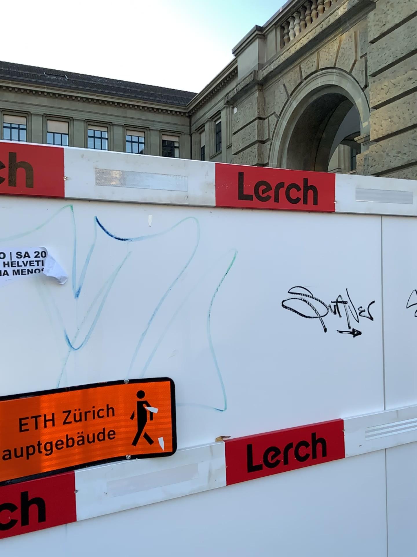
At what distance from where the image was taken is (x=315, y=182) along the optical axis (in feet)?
5.71

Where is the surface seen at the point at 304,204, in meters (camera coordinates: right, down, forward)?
(0.36, -0.25, 1.74)

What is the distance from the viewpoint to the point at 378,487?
1.88 metres

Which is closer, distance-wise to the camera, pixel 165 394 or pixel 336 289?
pixel 165 394

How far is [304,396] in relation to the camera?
1743 millimetres

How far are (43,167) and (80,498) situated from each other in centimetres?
98

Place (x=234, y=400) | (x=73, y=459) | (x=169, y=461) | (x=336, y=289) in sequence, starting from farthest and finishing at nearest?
(x=336, y=289), (x=234, y=400), (x=169, y=461), (x=73, y=459)

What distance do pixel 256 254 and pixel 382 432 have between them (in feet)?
2.99

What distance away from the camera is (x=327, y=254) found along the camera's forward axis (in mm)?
1807

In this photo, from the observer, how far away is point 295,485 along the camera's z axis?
5.61 ft

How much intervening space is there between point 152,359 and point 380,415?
39.6 inches

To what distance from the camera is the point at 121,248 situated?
4.81 feet

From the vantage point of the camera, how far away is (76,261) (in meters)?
1.41

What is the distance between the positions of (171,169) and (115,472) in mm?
967

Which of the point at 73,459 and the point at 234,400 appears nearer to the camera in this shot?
the point at 73,459

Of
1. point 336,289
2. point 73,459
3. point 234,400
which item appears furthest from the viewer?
point 336,289

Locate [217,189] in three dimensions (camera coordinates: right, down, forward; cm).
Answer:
(3, -29, 159)

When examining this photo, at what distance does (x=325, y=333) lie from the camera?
179 cm

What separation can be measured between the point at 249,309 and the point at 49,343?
68 cm

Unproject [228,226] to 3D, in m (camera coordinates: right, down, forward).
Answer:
(0.07, -0.16, 1.61)

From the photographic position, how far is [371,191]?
1.87m

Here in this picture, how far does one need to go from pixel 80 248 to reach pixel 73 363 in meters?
0.35

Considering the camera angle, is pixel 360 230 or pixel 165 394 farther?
pixel 360 230
